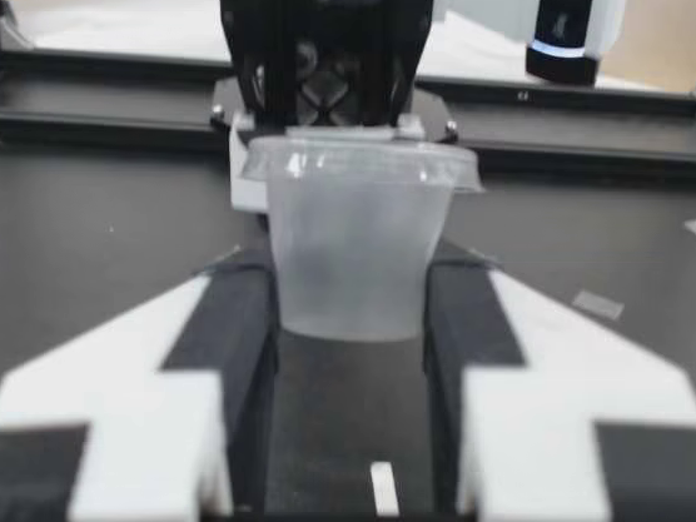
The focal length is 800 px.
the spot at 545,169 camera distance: 66.4 cm
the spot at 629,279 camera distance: 51.1 cm
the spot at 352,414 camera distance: 36.5 cm
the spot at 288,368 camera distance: 39.1 cm
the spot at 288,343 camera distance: 41.1 cm
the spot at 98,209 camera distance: 53.3 cm
